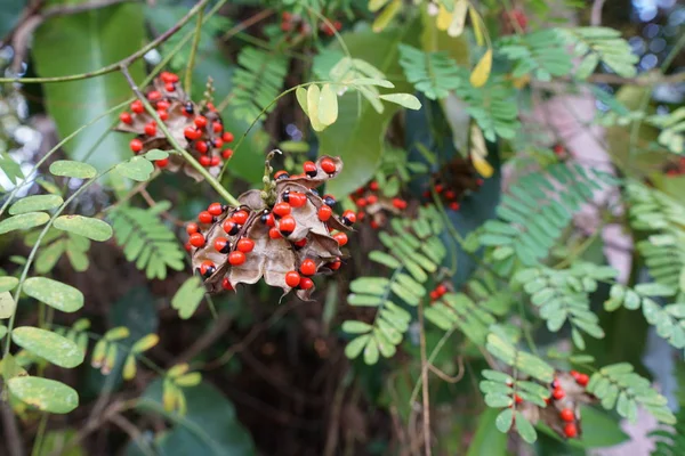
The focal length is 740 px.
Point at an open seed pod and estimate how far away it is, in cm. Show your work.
Location: (272, 235)
Edges: (193, 265), (353, 220)
Size in the image = √((353 - 193)² + (265 - 220)²) = 166 px
Real size ≈ 5.7 cm
Depth = focal length · real size / size in the image = 740 · 5.7 / 166 = 25.4 cm
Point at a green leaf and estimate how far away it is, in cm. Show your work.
Location: (48, 345)
Edges: (13, 331), (82, 360)
Size in the image = √((82 - 13)² + (360 - 331)²) = 75 px
Real size ≈ 2.5 cm
Depth = focal length · real size / size in the image = 740 · 2.5 / 75 = 24.7 cm
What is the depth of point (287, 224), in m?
0.246
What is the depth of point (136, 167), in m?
0.274
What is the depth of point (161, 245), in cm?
38.0
